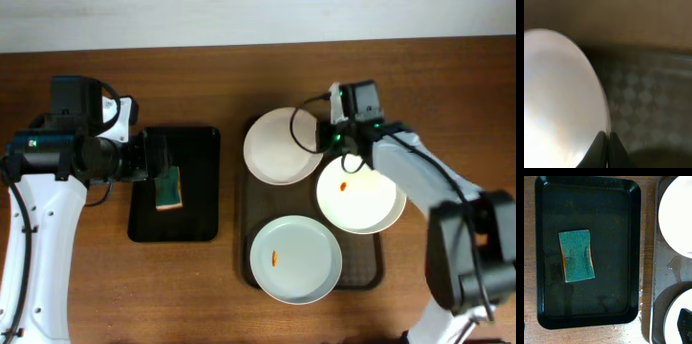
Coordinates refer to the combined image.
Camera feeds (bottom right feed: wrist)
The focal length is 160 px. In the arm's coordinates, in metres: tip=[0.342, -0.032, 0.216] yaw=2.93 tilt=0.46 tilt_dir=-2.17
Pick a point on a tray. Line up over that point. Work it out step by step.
Tray: at (540, 248)
Going straight down, the gripper lands at: (581, 277)
Error right in the image ≈ -0.077 m
Error up in the image ≈ 0.053 m
Image right, in the arm's axes = (cos(yaw), sin(yaw)) = (cos(2.93), sin(2.93)) = (-0.978, 0.210)
Image up, in the arm's axes = (-sin(yaw), cos(yaw)) = (-0.210, -0.978)
Move = error right × image right + error up × image up = -0.077 × (-0.978, 0.210) + 0.053 × (-0.210, -0.978) = (0.064, -0.068) m
New position = tip + move = (0.342, -0.032) + (0.064, -0.068) = (0.406, -0.100) m
Length of the move = √(0.064² + (-0.068)²) = 0.093 m
Already lined up (within 0.02 m)? 0.093 ≥ 0.02, so no
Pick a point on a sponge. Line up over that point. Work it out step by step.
Sponge: at (576, 255)
Going straight down, the gripper lands at: (581, 277)
Error right in the image ≈ -0.009 m
Error up in the image ≈ 0.040 m
Image right, in the arm's axes = (cos(yaw), sin(yaw)) = (cos(2.93), sin(2.93)) = (-0.978, 0.210)
Image up, in the arm's axes = (-sin(yaw), cos(yaw)) = (-0.210, -0.978)
Move = error right × image right + error up × image up = -0.009 × (-0.978, 0.210) + 0.040 × (-0.210, -0.978) = (0.000, -0.041) m
New position = tip + move = (0.342, -0.032) + (0.000, -0.041) = (0.342, -0.073) m
Length of the move = √(0.000² + (-0.041)²) = 0.041 m
Already lined up (within 0.02 m)? 0.041 ≥ 0.02, so no
